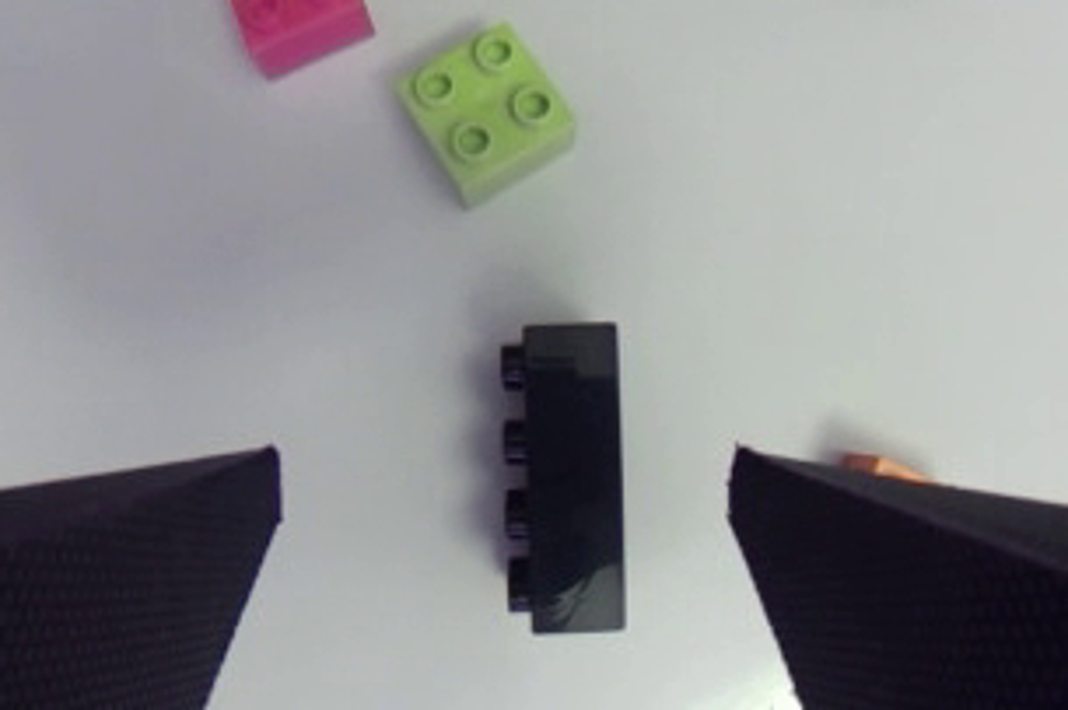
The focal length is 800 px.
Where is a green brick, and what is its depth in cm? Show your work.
Pixel: (488, 110)
Endpoints: (449, 49), (528, 173)
Size in pixels = √((528 − 449)² + (173 − 49)²) = 147 px
Real size ≈ 3.5 cm
Distance from the camera = focal length × real size ÷ size in pixels = 800 × 3.5 ÷ 147 = 19.0 cm
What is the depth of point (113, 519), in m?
0.07
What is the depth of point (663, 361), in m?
0.19
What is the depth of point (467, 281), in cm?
19.2
